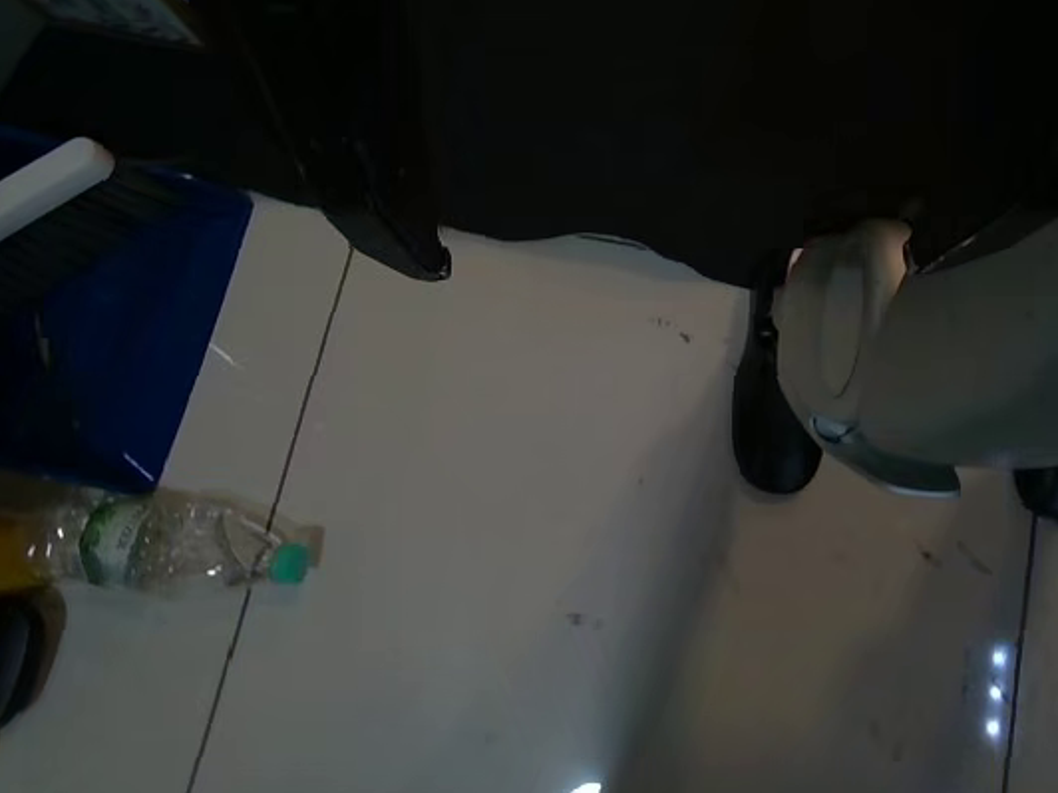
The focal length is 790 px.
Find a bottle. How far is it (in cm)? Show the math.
Location: (168, 543)
Endpoints: (4, 542), (303, 542)
Apparent size = 303 - 4 = 299 px
Physical size ≈ 21.4 cm
Depth = focal length · physical size / apparent size = 790 · 21.4 / 299 = 56.5 cm
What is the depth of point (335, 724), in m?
0.573
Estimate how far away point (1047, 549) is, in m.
0.567
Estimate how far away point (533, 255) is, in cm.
64.2
